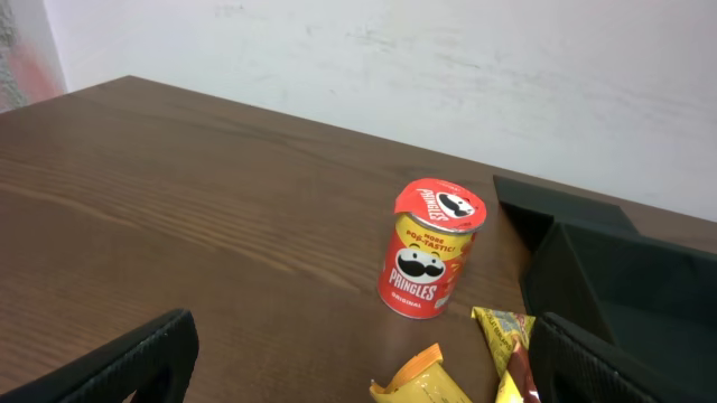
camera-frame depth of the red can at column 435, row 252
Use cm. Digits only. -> 26.9
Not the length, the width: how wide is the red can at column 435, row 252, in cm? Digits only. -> 5.9
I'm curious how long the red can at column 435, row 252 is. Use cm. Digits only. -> 12.0
